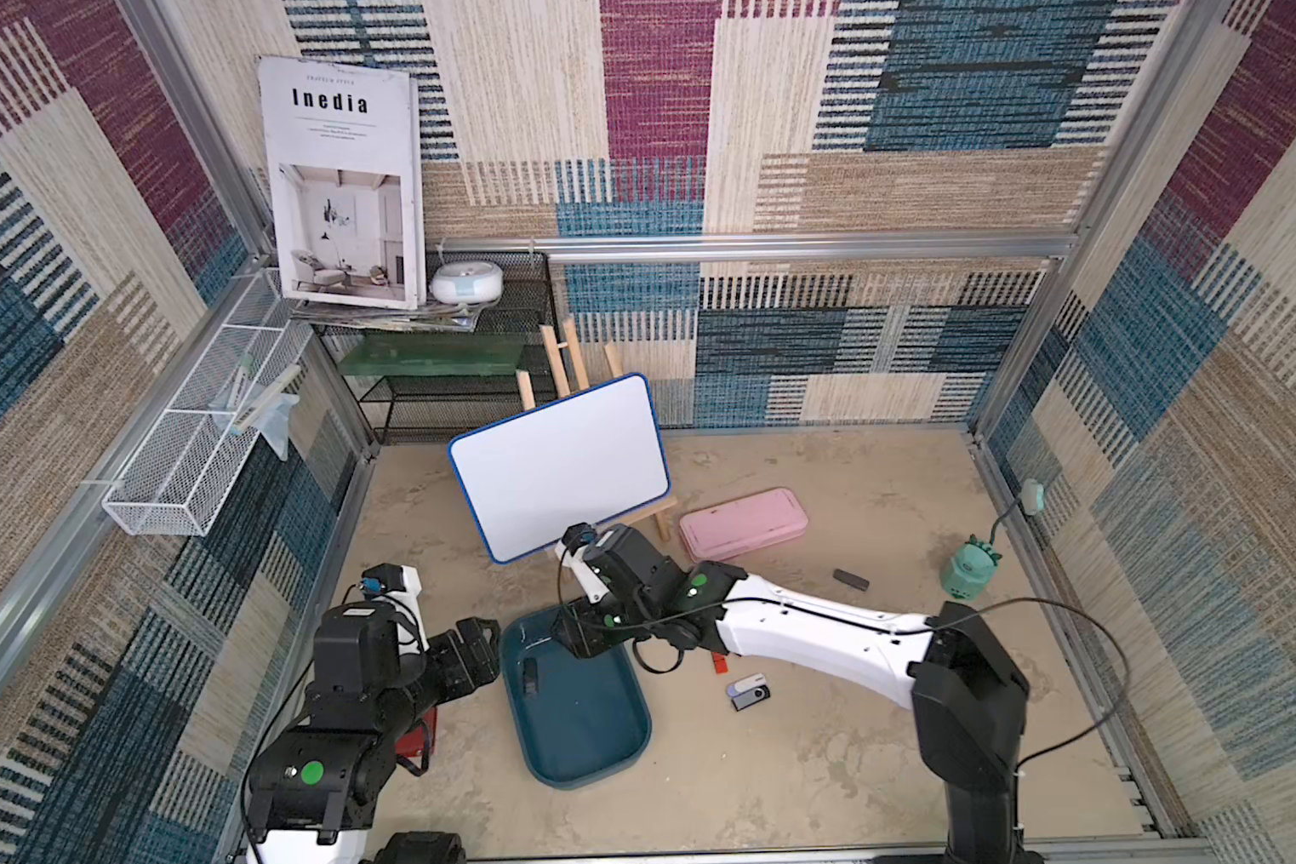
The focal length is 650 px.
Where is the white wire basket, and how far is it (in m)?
(176, 480), 0.715 m
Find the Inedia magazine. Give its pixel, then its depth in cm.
(347, 140), 77.2 cm
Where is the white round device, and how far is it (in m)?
(461, 281), 0.888 m
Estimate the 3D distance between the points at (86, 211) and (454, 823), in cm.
79.1
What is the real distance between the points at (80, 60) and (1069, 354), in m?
1.31
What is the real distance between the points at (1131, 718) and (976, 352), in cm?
62.4
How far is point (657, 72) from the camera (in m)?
0.79
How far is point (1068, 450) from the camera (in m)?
1.03
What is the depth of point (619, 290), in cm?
104.3
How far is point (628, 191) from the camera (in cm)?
90.9
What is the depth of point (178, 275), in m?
0.79
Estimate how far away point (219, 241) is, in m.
0.87
